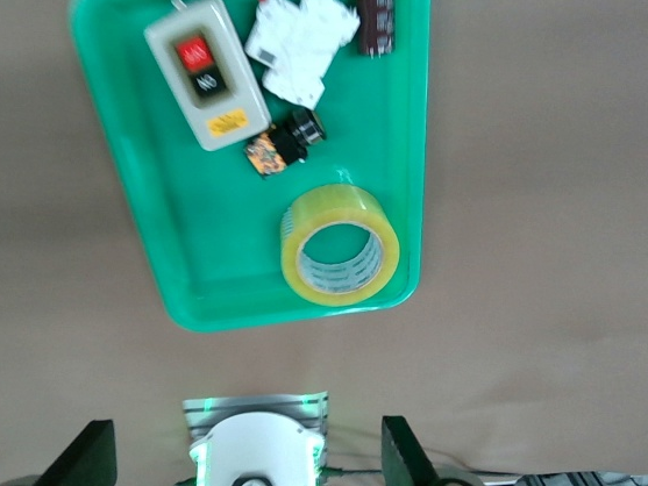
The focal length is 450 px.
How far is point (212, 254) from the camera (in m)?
0.467
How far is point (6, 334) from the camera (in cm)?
51.7
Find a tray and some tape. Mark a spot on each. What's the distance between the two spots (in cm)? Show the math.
Tray: at (207, 216), depth ≈ 44.2 cm
Tape: at (351, 280), depth ≈ 45.1 cm
Offset in the image plane ≈ 15.6 cm
Depth offset = 45.1 - 44.2 = 0.9 cm
Distance = sqrt(offset in the image plane^2 + depth offset^2) = sqrt(15.6^2 + 0.9^2) = 15.6 cm
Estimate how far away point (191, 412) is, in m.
0.608
